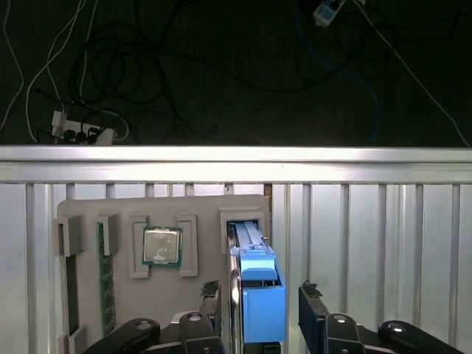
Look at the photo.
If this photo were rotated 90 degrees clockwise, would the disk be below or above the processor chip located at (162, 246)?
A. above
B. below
B.
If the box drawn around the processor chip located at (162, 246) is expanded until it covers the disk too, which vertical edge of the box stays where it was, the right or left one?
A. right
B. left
B.
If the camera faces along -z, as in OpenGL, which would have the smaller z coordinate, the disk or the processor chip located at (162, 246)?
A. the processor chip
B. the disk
A.
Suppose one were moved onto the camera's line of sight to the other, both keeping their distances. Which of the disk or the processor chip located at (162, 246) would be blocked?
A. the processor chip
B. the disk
A.
